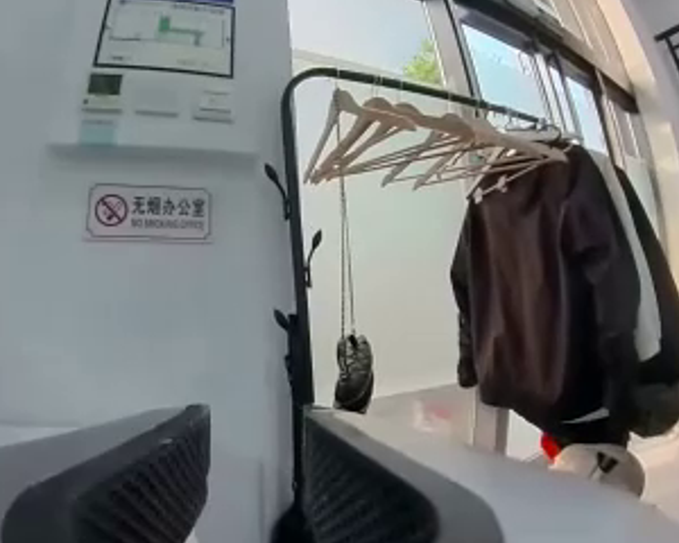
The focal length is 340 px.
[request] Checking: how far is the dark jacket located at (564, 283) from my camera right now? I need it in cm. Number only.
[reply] 78.0
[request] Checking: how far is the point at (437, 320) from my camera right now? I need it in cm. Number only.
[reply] 124.7
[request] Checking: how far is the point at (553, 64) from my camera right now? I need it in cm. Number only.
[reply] 194.7
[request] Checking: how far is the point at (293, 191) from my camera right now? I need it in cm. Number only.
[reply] 65.2
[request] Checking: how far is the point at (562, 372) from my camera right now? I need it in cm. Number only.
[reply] 79.7
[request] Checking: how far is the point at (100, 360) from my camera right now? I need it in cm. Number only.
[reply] 53.7
